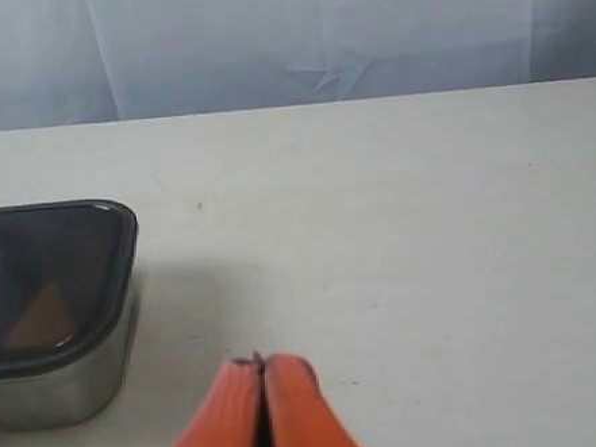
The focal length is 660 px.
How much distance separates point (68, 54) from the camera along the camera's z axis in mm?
736

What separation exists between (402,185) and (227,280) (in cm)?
17.3

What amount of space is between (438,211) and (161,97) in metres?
0.394

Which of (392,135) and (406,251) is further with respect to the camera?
(392,135)

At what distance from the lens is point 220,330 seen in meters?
0.424

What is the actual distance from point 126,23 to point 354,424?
533mm

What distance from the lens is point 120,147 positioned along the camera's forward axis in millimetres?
640

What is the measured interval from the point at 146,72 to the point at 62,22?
0.101m

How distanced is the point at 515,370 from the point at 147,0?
1.758 ft

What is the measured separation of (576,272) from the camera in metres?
0.448

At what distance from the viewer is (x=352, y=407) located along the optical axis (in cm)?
36.7

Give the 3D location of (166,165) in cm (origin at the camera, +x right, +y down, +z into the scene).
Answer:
(-12.0, -5.3, 60.4)

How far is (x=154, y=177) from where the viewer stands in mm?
588

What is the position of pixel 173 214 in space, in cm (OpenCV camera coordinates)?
(-10.2, -0.8, 53.9)

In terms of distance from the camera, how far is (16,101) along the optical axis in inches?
30.14

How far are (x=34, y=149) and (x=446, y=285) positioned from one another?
430 millimetres

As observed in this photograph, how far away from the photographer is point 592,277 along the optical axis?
17.41 inches

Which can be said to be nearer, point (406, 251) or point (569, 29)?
point (406, 251)

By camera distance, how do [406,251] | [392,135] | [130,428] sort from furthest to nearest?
[392,135] > [406,251] > [130,428]

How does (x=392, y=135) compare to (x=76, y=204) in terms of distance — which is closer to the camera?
(x=76, y=204)

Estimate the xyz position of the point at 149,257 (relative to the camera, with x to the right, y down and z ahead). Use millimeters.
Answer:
(-111, 25, 492)

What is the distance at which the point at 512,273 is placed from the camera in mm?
451

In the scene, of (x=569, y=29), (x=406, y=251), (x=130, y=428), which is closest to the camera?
(x=130, y=428)
